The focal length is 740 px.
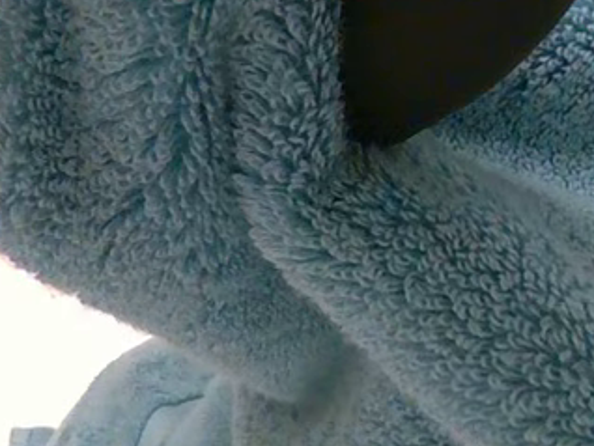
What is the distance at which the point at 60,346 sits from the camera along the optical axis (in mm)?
508

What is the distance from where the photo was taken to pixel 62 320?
52.3 centimetres

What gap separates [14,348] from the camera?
532 millimetres

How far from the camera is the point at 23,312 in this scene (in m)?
0.55

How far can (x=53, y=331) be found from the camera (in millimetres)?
523
